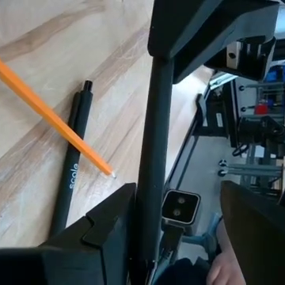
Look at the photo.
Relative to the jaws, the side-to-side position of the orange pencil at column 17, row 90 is 8.5 cm left.
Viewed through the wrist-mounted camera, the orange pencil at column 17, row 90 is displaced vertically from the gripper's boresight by 3.6 cm up.
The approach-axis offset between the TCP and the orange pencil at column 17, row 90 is 4.4 cm.
